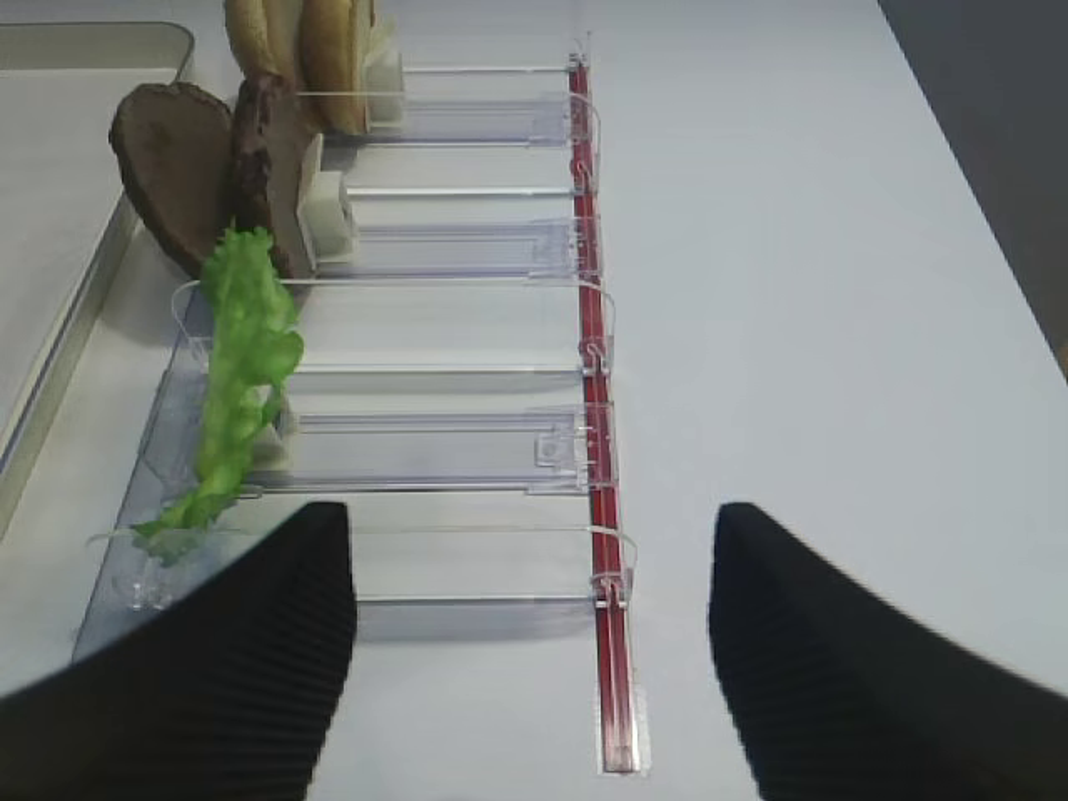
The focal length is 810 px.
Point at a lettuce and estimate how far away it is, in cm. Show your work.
Position in the image: (257, 349)
Edges: (195, 528), (271, 239)
Apparent size = √((271 − 195)² + (528 − 239)²) = 299 px
Actual size ≈ 9.2 cm
Depth = focal length × actual size ÷ apparent size = 810 × 9.2 ÷ 299 = 24.9 cm
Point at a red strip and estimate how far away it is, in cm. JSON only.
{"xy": [613, 643], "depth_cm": 28.5}
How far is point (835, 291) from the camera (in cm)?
38.7
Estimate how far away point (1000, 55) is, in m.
0.56
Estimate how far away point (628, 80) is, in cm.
49.3
